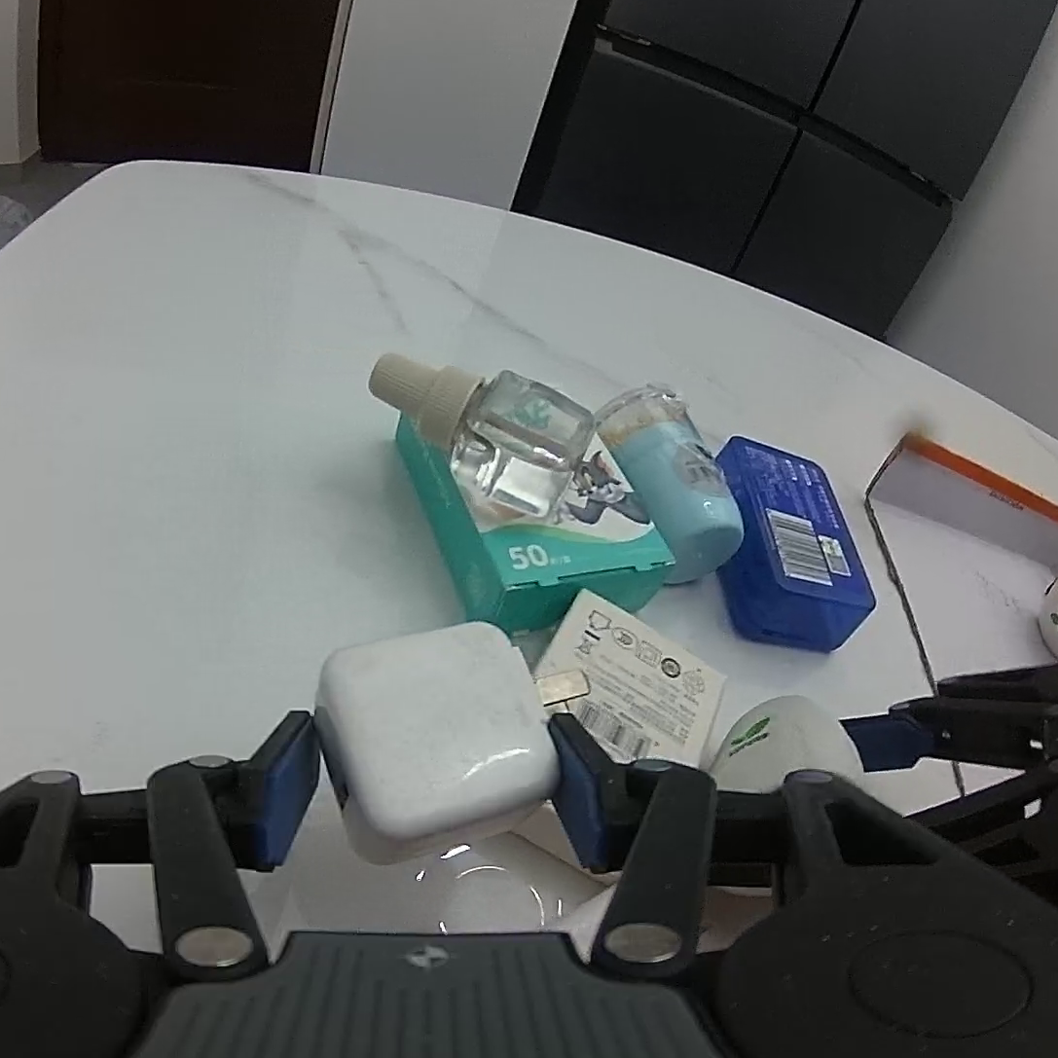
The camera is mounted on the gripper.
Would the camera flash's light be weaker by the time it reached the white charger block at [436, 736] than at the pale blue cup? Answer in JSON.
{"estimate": "no"}
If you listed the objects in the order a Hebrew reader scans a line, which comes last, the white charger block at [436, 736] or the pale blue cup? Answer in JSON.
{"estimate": "the white charger block"}
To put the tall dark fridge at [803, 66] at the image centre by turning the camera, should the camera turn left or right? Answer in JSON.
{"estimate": "right"}
